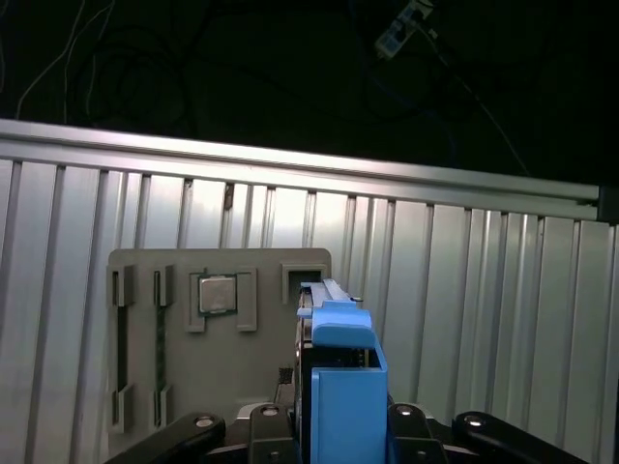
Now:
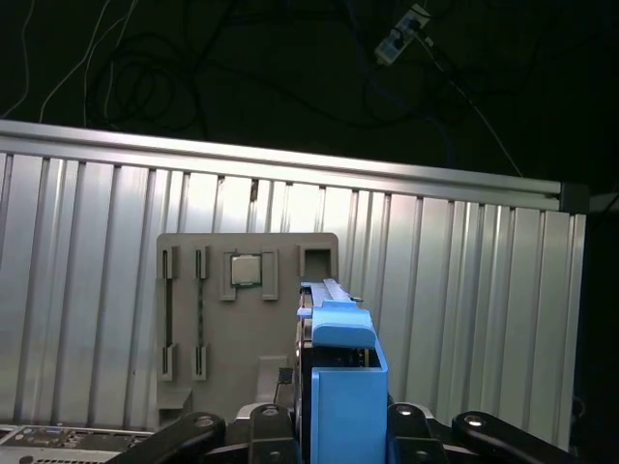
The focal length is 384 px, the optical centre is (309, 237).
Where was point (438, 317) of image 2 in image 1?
[452, 349]
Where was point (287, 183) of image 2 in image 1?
[269, 187]
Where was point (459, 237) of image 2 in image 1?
[478, 251]
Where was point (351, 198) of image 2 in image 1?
[347, 206]
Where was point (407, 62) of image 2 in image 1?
[409, 55]
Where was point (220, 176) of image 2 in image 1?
[187, 179]
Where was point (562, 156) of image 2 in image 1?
[574, 155]
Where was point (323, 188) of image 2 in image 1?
[313, 194]
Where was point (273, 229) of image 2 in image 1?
[251, 244]
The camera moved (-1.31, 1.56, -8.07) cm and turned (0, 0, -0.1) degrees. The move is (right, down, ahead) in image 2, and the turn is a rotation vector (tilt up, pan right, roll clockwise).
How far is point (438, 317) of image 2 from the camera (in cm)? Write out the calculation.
In image 1: (452, 349)
Lens distortion: small
With the camera's turn undone = (452, 349) rotated by (0, 0, 0.1) degrees = (452, 349)
Parallax in y = 349 - 317 = 32 px
Pixels from centre = 349 - 237 = 112 px
Depth = (focal length * move down - pixels from centre * move ahead) / parallax = (384 * 1.56 - 112 * (-8.07)) / 32 = (599.04 - (-903.84)) / 32 = 1502.88 / 32 = 47.0 cm
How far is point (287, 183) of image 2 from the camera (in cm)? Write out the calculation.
In image 1: (269, 187)
Lens distortion: small
With the camera's turn undone = (269, 187) rotated by (0, 0, 0.1) degrees = (269, 187)
Parallax in x = 269 - 287 = -18 px
Pixels from centre = 269 - 309 = -40 px
Depth = (focal length * move right - pixels from centre * move ahead) / parallax = (384 * (-1.31) - (-40) * (-8.07)) / (-18) = (-503.04 - 322.8) / (-18) = -825.84 / (-18) = 45.9 cm
